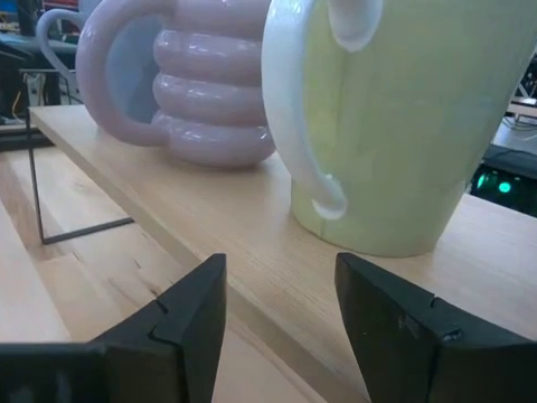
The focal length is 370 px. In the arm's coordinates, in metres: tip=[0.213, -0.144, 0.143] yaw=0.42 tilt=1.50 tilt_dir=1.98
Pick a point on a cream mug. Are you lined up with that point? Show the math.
Cream mug: pixel (414, 112)
Spot straight below the gripper: (266, 330)
Error right in the picture ≈ 0.043 m
Error up in the picture ≈ 0.040 m
Picture right, in the arm's axes = (cos(yaw), sin(yaw)) = (cos(0.42), sin(0.42)) = (0.913, 0.408)
Picture up, in the arm's axes = (-sin(yaw), cos(yaw)) = (-0.408, 0.913)
Move = error right × picture right + error up × picture up = 0.043 × (0.913, 0.408) + 0.040 × (-0.408, 0.913) = (0.023, 0.054) m
Target = tip + move = (0.213, -0.144) + (0.023, 0.054) = (0.236, -0.090) m
Distance to move = √(0.023² + 0.054²) = 0.059 m
Lined up (within 0.02 m)? 0.059 ≥ 0.02, so no
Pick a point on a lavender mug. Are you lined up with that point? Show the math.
Lavender mug: pixel (196, 77)
Spot straight below the gripper: (266, 330)
Error right in the picture ≈ -0.047 m
Error up in the picture ≈ 0.134 m
Picture right, in the arm's axes = (cos(yaw), sin(yaw)) = (cos(0.42), sin(0.42)) = (0.913, 0.408)
Picture up, in the arm's axes = (-sin(yaw), cos(yaw)) = (-0.408, 0.913)
Move = error right × picture right + error up × picture up = -0.047 × (0.913, 0.408) + 0.134 × (-0.408, 0.913) = (-0.098, 0.103) m
Target = tip + move = (0.213, -0.144) + (-0.098, 0.103) = (0.115, -0.041) m
Distance to move = √((-0.098)² + 0.103²) = 0.142 m
Lined up (within 0.02 m)? 0.142 ≥ 0.02, so no
